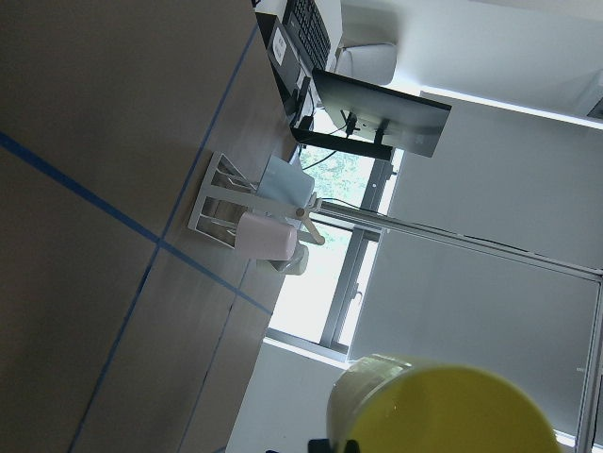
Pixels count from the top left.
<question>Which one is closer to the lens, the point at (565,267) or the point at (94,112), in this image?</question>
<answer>The point at (94,112).</answer>
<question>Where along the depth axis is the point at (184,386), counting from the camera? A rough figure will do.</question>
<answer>0.85 metres.</answer>
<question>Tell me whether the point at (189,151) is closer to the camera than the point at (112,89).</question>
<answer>No.</answer>
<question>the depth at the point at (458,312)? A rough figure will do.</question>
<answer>2.47 metres.</answer>
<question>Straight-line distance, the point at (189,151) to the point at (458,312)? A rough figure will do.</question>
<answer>2.19 metres.</answer>
